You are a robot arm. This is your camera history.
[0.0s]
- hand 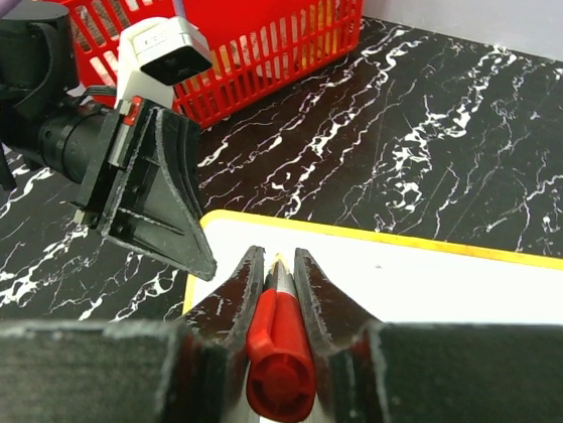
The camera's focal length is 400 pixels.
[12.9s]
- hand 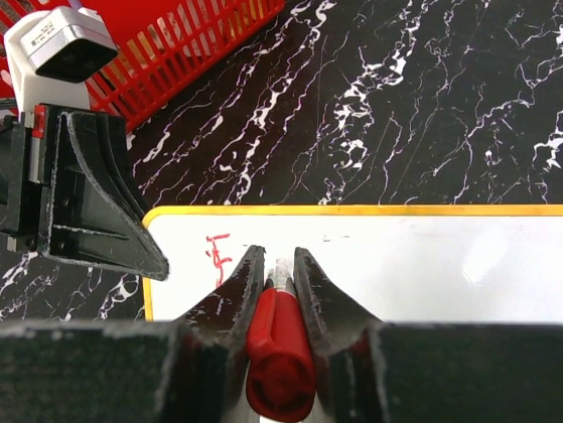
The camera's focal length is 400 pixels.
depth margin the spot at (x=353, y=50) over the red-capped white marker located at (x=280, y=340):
44.6 cm
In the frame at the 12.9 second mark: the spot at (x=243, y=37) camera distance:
56.9 cm
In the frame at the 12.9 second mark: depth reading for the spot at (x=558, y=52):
44.3 cm
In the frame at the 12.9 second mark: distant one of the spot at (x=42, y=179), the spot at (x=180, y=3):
the spot at (x=180, y=3)
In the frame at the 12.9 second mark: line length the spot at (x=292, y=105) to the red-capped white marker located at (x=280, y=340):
44.6 cm
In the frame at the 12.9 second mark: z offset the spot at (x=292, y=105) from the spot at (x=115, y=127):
20.7 cm
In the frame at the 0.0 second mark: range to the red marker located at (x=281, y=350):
7.1 cm
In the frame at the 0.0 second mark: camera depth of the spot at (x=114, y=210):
27.2 cm
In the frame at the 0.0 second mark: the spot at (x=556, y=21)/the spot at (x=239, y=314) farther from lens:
the spot at (x=556, y=21)
